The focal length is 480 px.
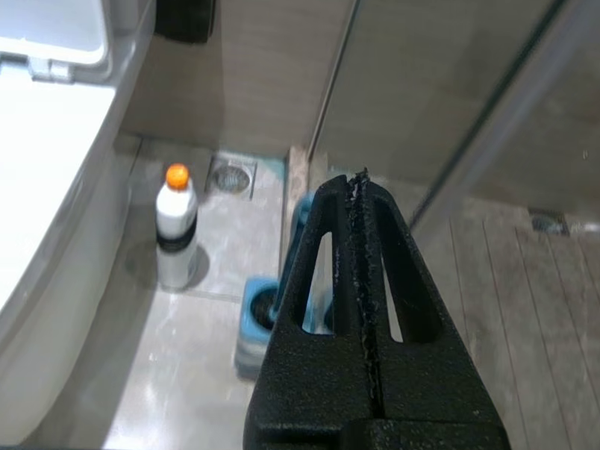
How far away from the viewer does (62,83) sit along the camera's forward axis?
53.9 cm

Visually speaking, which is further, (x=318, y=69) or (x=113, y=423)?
(x=318, y=69)

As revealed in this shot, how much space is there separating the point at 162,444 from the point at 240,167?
56.1cm

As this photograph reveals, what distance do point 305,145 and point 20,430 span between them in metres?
0.708

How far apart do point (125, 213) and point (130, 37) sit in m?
0.401

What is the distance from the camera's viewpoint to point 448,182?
35.1 cm

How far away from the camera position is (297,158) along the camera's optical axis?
3.419ft

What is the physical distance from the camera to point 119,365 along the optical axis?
0.770m

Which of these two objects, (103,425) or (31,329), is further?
(103,425)

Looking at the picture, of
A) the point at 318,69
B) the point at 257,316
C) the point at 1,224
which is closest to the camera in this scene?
the point at 1,224

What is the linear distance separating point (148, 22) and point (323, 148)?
42.2 cm

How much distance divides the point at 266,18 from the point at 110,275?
1.722ft

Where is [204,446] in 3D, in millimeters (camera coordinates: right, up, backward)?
(-144, -335, -731)

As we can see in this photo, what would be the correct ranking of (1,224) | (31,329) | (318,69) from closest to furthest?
(1,224)
(31,329)
(318,69)

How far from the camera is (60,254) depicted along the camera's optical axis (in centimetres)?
49.1

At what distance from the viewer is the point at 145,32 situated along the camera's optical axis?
2.138ft

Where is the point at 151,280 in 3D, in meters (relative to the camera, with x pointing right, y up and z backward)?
(-0.263, -0.098, -0.860)

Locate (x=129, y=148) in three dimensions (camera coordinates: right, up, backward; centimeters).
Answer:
(-35.8, 16.2, -101.0)

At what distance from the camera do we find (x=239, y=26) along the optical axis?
82.9 centimetres

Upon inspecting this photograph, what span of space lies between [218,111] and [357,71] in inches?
12.45

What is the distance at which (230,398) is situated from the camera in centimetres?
78.0

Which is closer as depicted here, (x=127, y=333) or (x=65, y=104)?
(x=65, y=104)

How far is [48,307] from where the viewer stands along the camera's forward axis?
0.604m
